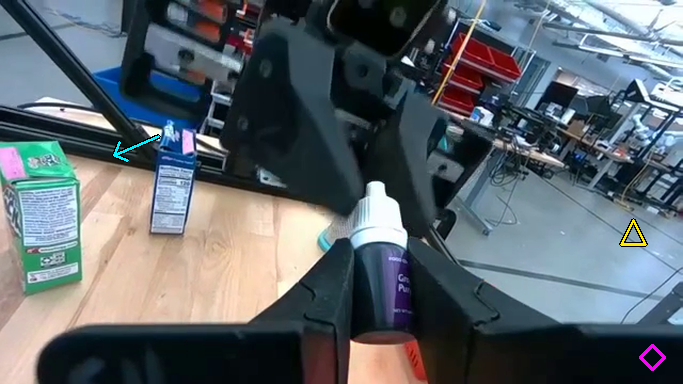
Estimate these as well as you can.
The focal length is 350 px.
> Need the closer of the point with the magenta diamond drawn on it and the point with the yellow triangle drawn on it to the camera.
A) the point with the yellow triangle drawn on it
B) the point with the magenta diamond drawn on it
B) the point with the magenta diamond drawn on it
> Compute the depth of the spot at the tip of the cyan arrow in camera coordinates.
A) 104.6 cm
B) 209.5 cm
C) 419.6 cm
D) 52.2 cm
D) 52.2 cm
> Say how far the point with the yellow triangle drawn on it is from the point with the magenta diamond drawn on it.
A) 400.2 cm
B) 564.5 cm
B) 564.5 cm
